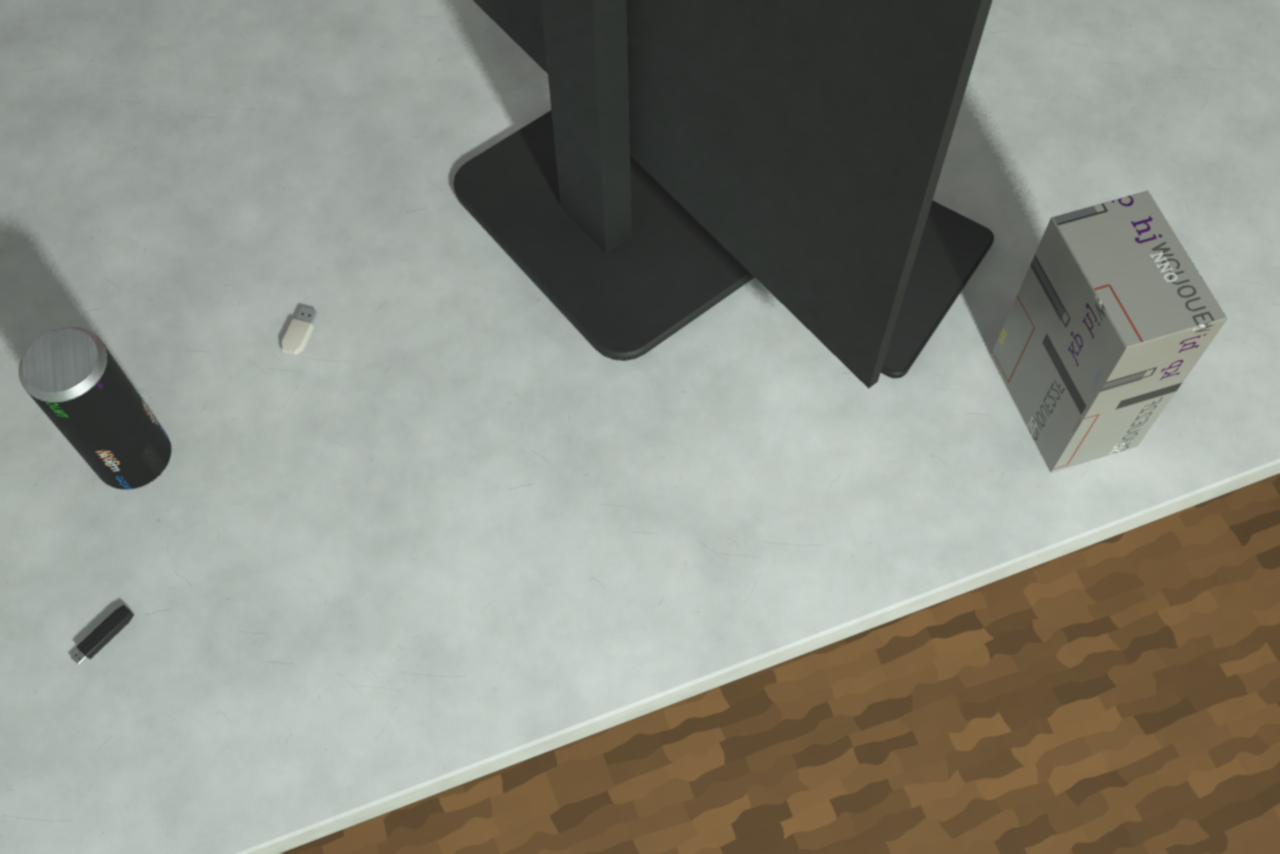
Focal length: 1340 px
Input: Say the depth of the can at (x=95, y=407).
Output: Its depth is about 32.5 in.
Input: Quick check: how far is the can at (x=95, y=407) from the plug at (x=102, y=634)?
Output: Close to 6.0 in.
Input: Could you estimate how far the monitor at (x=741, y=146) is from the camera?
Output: Looks like 31.1 in.
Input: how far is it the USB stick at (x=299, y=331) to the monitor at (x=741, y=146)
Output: Around 14.6 in.
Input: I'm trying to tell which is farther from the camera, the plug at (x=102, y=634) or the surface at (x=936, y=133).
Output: Looks like the plug at (x=102, y=634).
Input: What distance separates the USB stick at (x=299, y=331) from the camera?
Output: I'd estimate 38.3 in.
